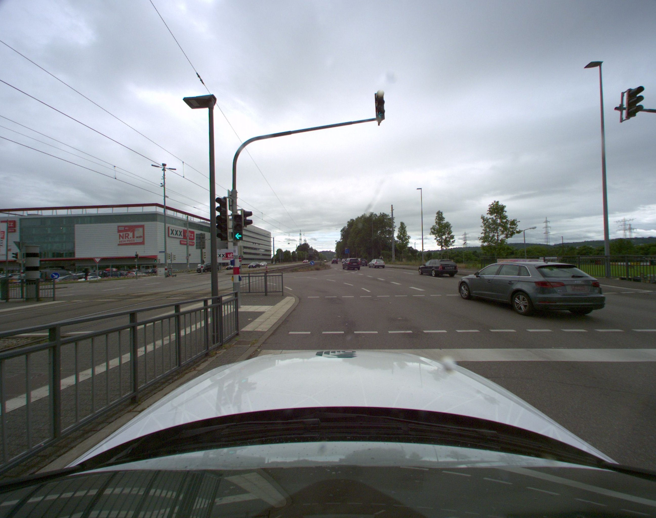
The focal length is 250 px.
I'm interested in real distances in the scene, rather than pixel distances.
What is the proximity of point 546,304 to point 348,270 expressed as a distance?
26.3m

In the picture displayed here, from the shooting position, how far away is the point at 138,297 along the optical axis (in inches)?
452

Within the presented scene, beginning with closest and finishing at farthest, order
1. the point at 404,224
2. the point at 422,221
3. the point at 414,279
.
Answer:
the point at 414,279 → the point at 422,221 → the point at 404,224

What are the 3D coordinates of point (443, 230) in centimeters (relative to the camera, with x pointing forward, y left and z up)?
(3355, -1509, 360)

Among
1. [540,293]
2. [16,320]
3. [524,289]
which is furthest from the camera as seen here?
[16,320]

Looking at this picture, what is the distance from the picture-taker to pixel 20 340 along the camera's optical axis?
5.25 m

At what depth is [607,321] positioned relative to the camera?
583 cm

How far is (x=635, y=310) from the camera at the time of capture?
6942 mm

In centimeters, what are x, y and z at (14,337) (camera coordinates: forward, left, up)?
(538, 697, -173)

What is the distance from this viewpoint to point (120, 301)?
10.4 metres

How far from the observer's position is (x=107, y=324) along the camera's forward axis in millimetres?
6199

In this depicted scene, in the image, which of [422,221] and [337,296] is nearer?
[337,296]

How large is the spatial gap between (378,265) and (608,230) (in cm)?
2569

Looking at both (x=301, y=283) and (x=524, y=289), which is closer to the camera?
(x=524, y=289)

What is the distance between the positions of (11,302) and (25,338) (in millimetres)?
9090

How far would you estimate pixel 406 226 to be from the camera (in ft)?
156

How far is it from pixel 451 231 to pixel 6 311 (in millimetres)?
39660

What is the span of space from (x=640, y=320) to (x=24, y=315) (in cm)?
1728

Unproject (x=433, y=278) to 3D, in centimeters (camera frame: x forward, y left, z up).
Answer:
(1894, -775, -157)

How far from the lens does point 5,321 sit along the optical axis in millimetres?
7136

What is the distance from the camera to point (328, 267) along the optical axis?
1455 inches

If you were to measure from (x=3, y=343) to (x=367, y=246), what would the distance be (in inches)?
2583
